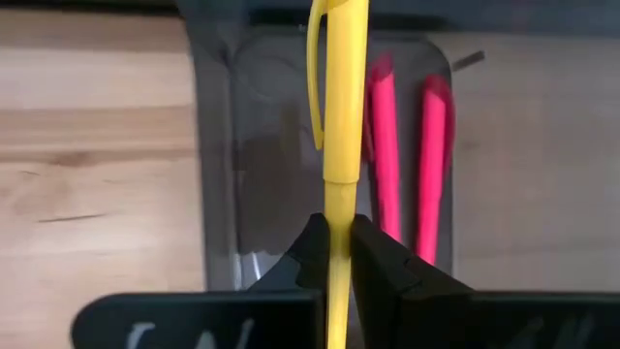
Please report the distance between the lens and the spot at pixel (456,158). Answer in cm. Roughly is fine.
16 centimeters
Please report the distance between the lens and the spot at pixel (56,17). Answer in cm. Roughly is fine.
14 centimeters
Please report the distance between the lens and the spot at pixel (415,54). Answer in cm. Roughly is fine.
16 centimeters
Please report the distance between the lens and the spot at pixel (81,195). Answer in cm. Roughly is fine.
14 centimeters
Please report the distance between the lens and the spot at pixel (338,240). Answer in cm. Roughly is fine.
9 centimeters
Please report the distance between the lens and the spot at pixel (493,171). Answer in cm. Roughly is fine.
16 centimeters
